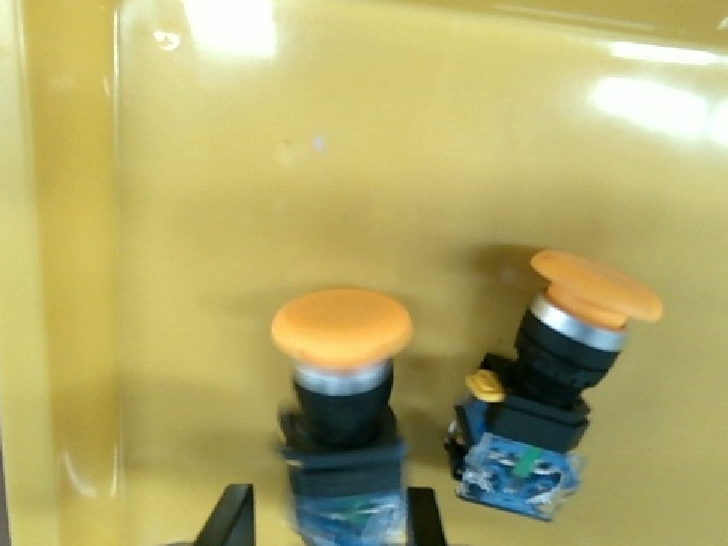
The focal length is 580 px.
Input: How far apart are the orange-yellow button at pixel [343, 373] and the yellow tray at pixel [53, 245] in real space, point to point? Round it.
Output: 9 cm.
Input: How far apart are the spot at [151, 524] and the spot at [62, 408] in real space, point to point? Round it.
Output: 6 cm.
Input: How far apart are the spot at [175, 248] and the spot at [403, 491] in real space, point to point? Round it.
Output: 10 cm.
Input: How far apart are the spot at [441, 450] and the spot at [439, 336] in real space, point to point? Round it.
Output: 4 cm.
